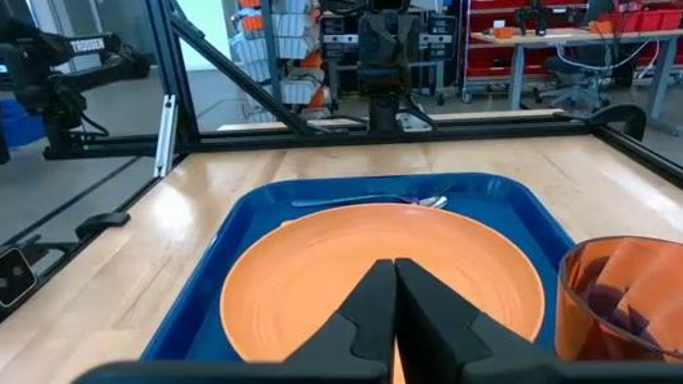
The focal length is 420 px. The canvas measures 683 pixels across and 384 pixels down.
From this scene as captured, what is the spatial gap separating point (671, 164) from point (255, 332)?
0.567 meters

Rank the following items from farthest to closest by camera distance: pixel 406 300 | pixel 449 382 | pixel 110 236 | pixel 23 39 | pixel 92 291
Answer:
1. pixel 23 39
2. pixel 110 236
3. pixel 92 291
4. pixel 406 300
5. pixel 449 382

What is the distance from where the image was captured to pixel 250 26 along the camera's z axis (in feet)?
7.411

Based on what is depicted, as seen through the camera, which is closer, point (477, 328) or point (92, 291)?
point (477, 328)

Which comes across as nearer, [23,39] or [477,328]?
[477,328]

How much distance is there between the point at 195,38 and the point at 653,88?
368.8 cm

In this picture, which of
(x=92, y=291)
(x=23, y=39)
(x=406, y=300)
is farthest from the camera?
(x=23, y=39)

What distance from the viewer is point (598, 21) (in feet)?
9.500

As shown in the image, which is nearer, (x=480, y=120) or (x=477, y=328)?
(x=477, y=328)

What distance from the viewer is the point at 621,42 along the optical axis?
9.336 feet

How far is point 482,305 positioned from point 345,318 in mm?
271

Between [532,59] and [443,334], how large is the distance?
4.286 meters

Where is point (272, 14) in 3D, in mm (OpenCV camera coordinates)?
(-364, -939, 2260)

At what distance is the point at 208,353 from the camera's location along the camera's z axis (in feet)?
0.984

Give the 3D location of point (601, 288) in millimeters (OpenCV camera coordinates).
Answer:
(143, 53, 224)

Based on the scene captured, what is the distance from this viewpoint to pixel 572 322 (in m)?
0.181

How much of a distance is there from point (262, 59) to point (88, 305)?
2.150 m

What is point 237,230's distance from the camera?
1.476ft

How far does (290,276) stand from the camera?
1.211 ft

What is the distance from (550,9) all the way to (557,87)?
4.141 ft

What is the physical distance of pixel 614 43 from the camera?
2889 millimetres

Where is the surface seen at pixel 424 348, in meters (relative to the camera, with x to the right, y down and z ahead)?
(0.015, 0.028, 0.074)

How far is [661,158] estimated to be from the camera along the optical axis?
0.560 meters
